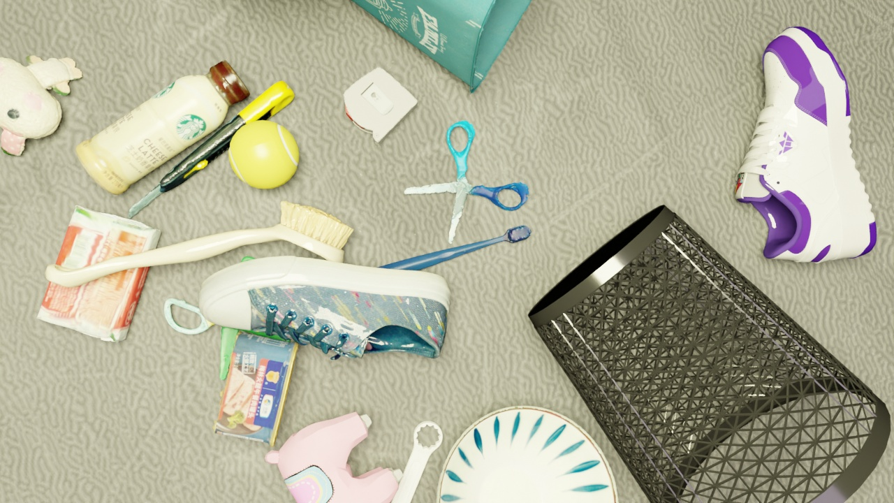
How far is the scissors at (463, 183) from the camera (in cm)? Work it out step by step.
Opposite edges: (448, 128), (519, 208)
Real size across the line of sight ~ 11.0 cm
Size in the image = sqrt((519 - 448)**2 + (208 - 128)**2) = 107 px
Focal length ~ 640 px
Distance from the camera = focal length * real size / size in the image = 640 * 11.0 / 107 = 65.8 cm
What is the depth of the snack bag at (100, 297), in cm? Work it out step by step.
Opposite edges: (118, 216), (80, 332)
Real size across the line of sight ~ 11.7 cm
Size in the image = sqrt((118 - 80)**2 + (332 - 216)**2) = 122 px
Distance from the camera = focal length * real size / size in the image = 640 * 11.7 / 122 = 61.4 cm
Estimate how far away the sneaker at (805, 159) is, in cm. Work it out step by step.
Opposite edges: (783, 31), (829, 261)
Real size across the line of sight ~ 24.4 cm
Size in the image = sqrt((829 - 783)**2 + (261 - 31)**2) = 235 px
Distance from the camera = focal length * real size / size in the image = 640 * 24.4 / 235 = 66.5 cm
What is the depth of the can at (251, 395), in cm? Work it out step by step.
Opposite edges: (267, 336), (242, 437)
Real size across the line of sight ~ 9.9 cm
Size in the image = sqrt((267 - 242)**2 + (437 - 336)**2) = 104 px
Distance from the camera = focal length * real size / size in the image = 640 * 9.9 / 104 = 60.9 cm
